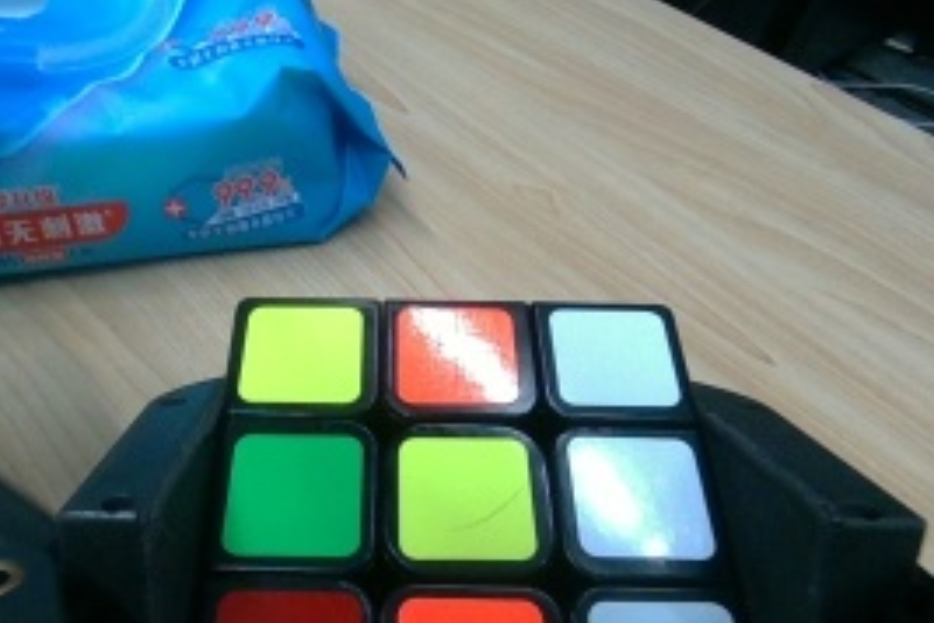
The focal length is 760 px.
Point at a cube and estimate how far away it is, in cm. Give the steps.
Position in the image: (473, 523)
Endpoints: (204, 558), (725, 558)
Apparent size = 725 - 204 = 521 px
Actual size ≈ 4.9 cm
Distance from the camera = focal length * actual size / apparent size = 760 * 4.9 / 521 = 7.1 cm
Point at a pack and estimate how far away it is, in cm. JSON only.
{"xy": [68, 124], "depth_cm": 20.3}
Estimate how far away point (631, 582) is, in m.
0.070
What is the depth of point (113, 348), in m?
0.224
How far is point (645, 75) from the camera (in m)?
0.359
